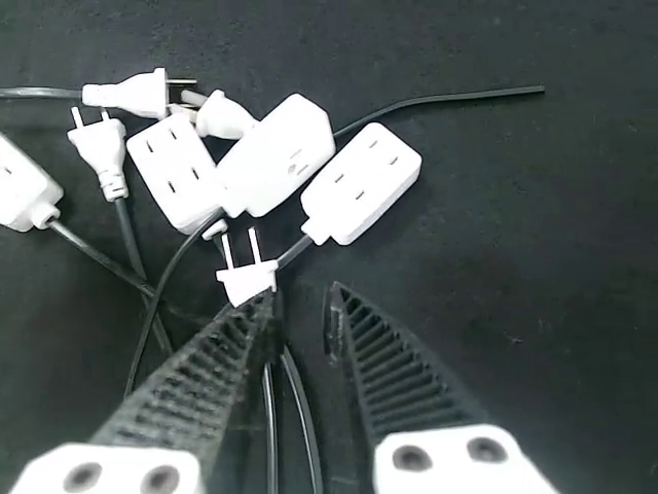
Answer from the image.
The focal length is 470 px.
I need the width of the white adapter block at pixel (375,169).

About 3 centimeters across.

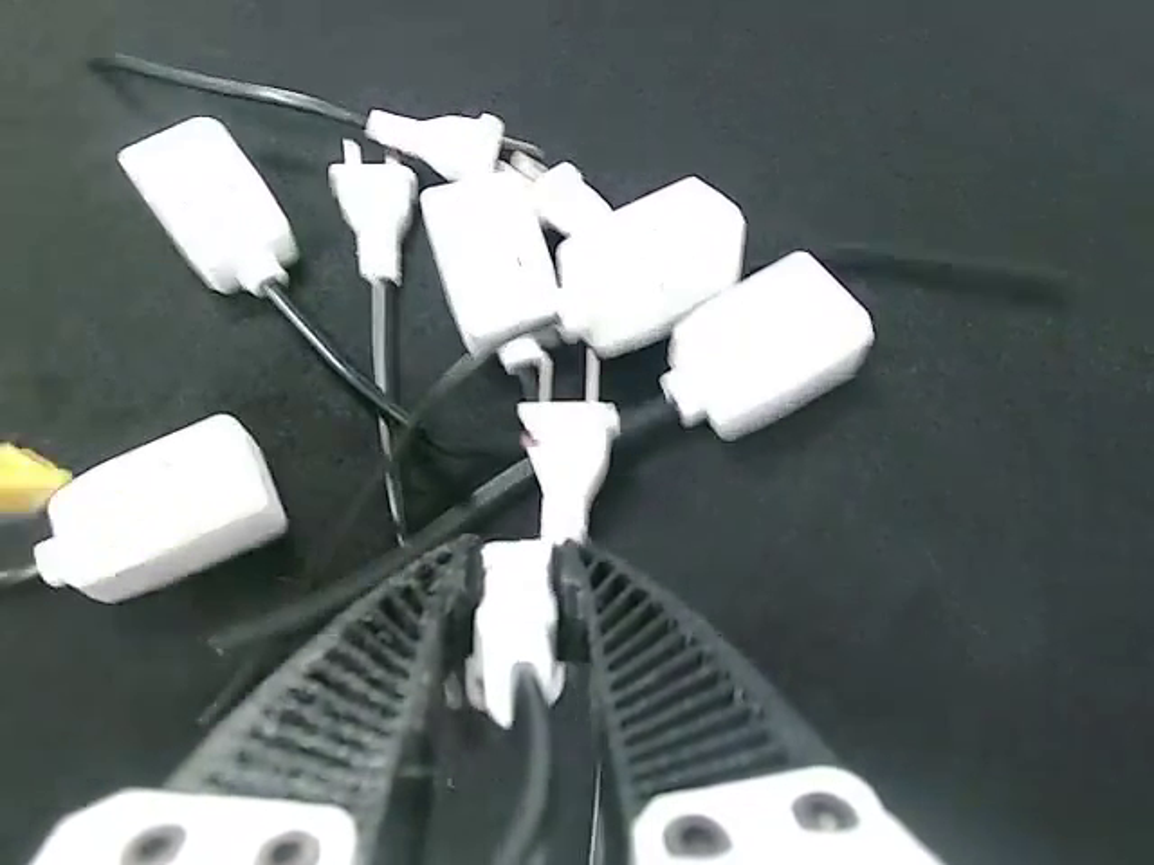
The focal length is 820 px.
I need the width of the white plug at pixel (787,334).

About 4 centimeters across.

